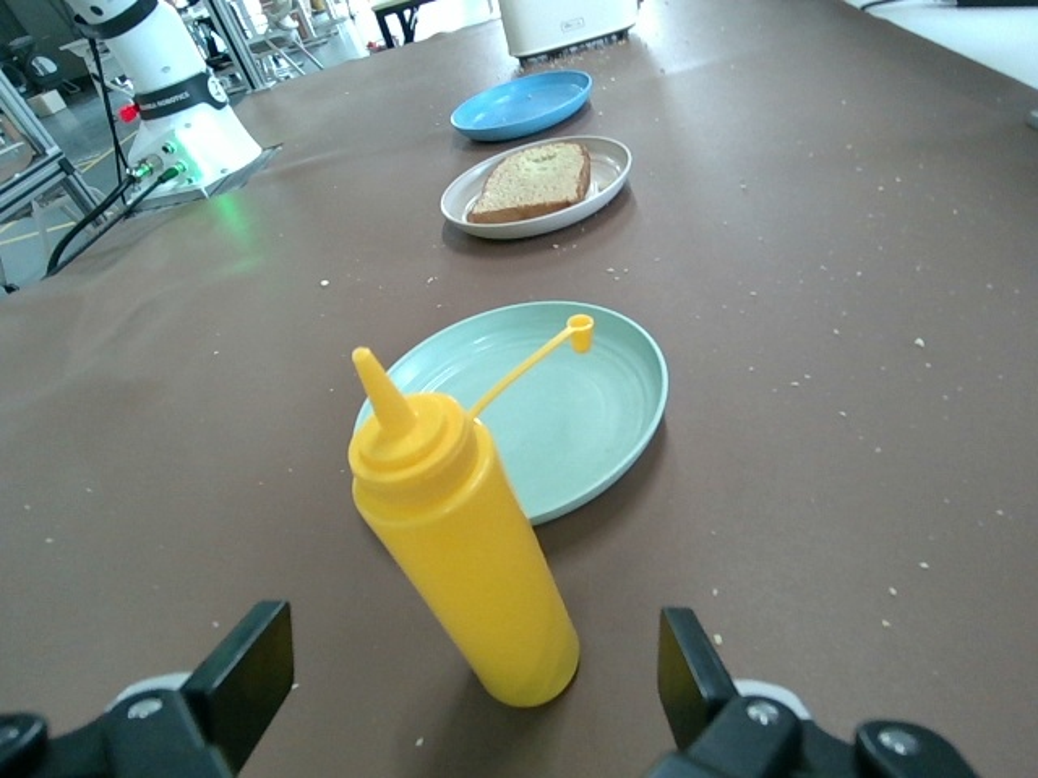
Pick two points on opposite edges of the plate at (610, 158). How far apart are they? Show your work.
Actual size ~ 19.5 cm
Opposite edges: (445, 216), (631, 160)
Apparent size = sqrt((631 - 445)**2 + (216 - 160)**2) = 194 px
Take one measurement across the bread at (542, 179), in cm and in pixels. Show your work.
Actual size ~ 11.5 cm
Opposite edges: (479, 196), (589, 168)
Apparent size = sqrt((589 - 479)**2 + (196 - 168)**2) = 114 px
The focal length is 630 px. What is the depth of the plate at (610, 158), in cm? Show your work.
Distance from the camera = focal length * actual size / apparent size = 630 * 19.5 / 194 = 63.3 cm
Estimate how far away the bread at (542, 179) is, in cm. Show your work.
Distance from the camera = focal length * actual size / apparent size = 630 * 11.5 / 114 = 63.6 cm
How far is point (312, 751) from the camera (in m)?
0.279
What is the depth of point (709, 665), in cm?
11.9
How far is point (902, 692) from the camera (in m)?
0.238
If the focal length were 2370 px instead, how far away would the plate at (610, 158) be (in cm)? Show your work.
Distance from the camera = focal length * actual size / apparent size = 2370 * 19.5 / 194 = 238.2 cm
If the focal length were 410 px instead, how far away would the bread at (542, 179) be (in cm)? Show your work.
Distance from the camera = focal length * actual size / apparent size = 410 * 11.5 / 114 = 41.4 cm
